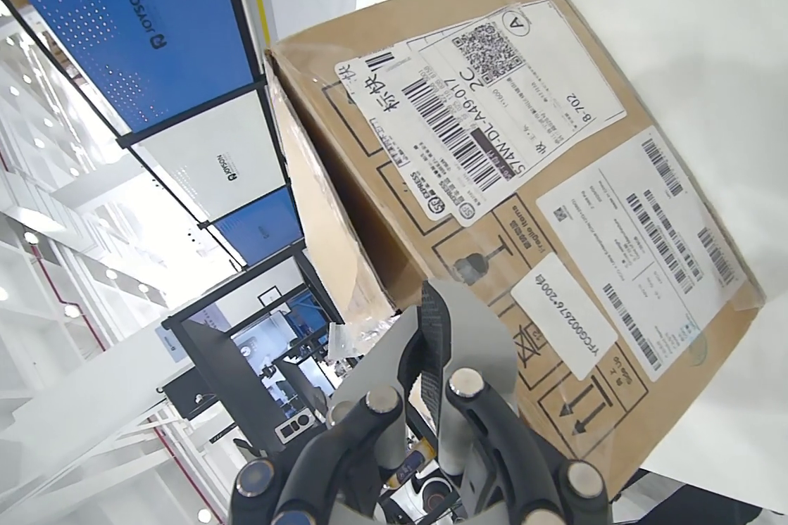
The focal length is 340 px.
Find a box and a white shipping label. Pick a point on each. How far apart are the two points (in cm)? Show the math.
Box: pixel (481, 142), depth ≈ 15.1 cm
White shipping label: pixel (631, 219), depth ≈ 17.0 cm
Gap in the image plane ≈ 8.5 cm
Depth gap = 17.0 - 15.1 = 1.9 cm
Straight-line distance = √(gap in the image plane² + depth gap²) = √(8.5² + 1.9²) = 8.7 cm
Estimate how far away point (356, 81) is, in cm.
13.9
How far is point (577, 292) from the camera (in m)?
0.16
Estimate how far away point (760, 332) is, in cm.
20.4
